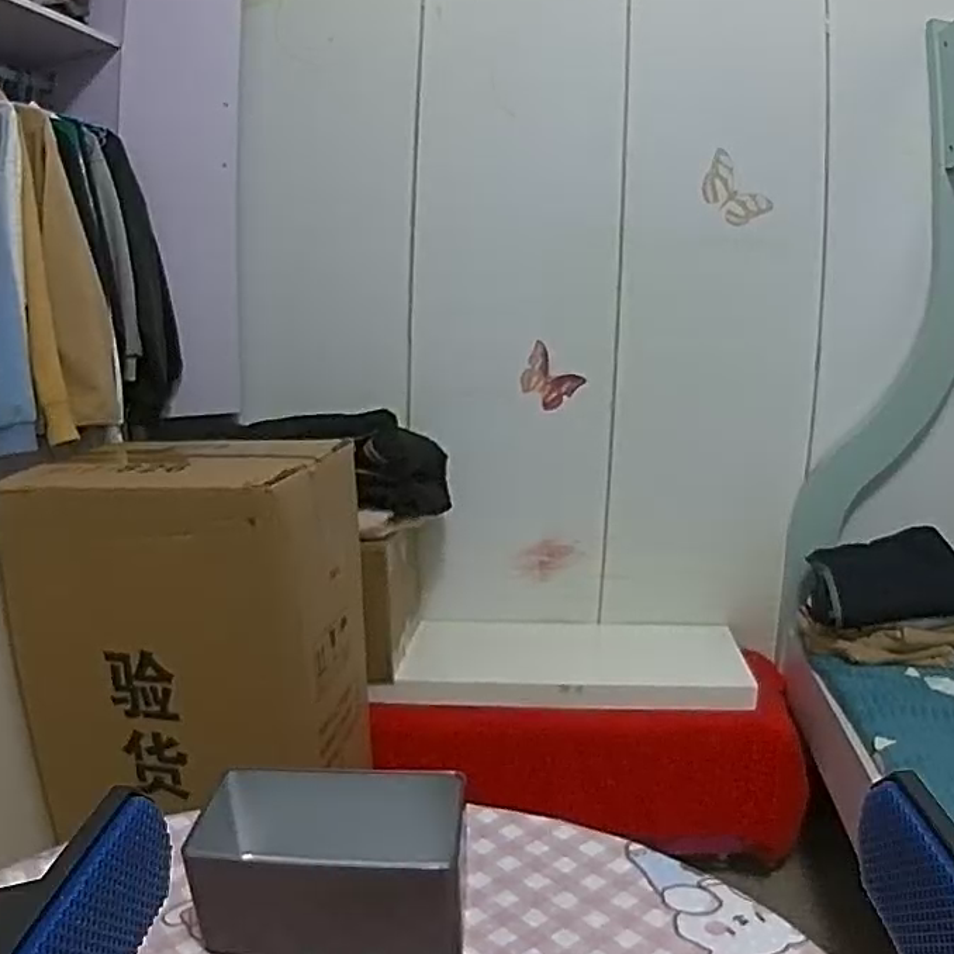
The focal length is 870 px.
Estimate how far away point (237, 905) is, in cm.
41.4
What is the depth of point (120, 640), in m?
1.077
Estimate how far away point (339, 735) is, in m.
1.255
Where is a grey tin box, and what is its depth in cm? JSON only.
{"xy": [327, 866], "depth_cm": 40.6}
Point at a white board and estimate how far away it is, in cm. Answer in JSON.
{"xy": [522, 92], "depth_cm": 152.0}
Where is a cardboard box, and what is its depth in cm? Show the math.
Position in the image: (390, 555)
Endpoints: (391, 526), (391, 678)
Span in pixels = 678 - 526 = 152 px
Real span ≈ 26.5 cm
Distance = focal length * real span / span in pixels = 870 * 26.5 / 152 = 151.7 cm
